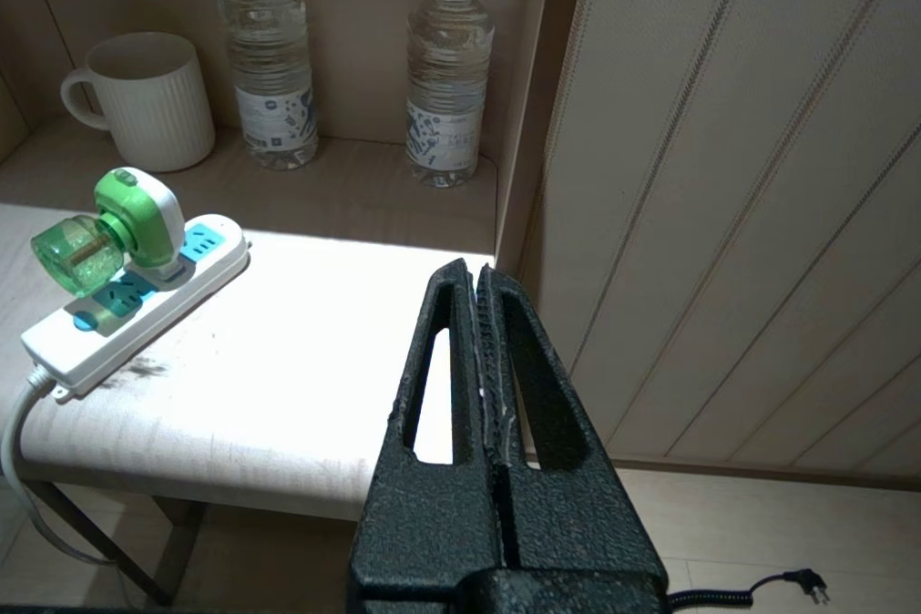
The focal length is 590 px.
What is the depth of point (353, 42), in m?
0.567
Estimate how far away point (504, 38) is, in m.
0.525
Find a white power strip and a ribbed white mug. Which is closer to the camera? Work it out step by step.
White power strip: at (86, 338), depth ≈ 42.1 cm
Ribbed white mug: at (151, 101), depth ≈ 53.9 cm
Depths: 42.1 < 53.9
Closer: white power strip
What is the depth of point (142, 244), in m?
0.416
